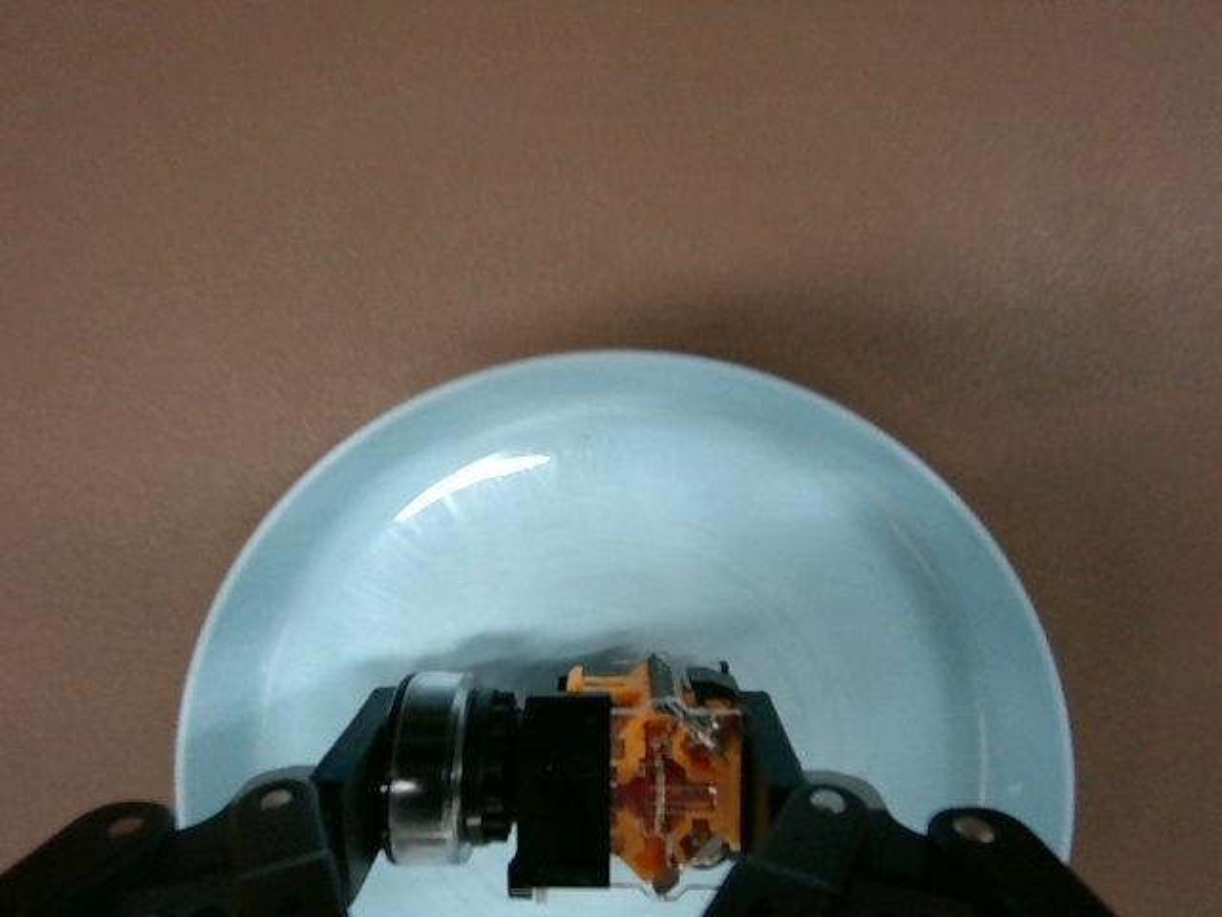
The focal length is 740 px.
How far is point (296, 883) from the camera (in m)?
0.087
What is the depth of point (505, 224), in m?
0.162
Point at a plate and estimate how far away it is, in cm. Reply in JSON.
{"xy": [554, 511], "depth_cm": 16.0}
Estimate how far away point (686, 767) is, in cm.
13.4
